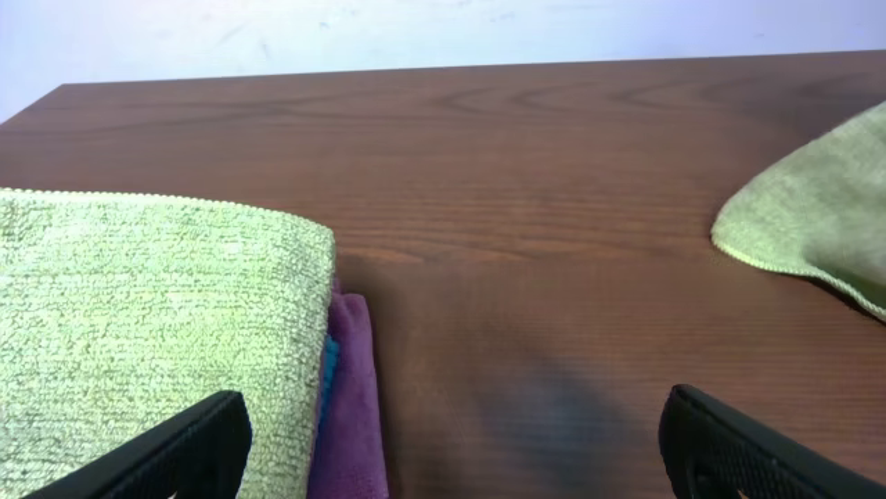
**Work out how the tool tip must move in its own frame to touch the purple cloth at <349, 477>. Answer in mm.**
43 mm to the left, then 106 mm down, then 63 mm forward

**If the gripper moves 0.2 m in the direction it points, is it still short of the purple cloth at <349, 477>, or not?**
No

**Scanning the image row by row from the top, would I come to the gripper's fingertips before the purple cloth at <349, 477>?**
Yes

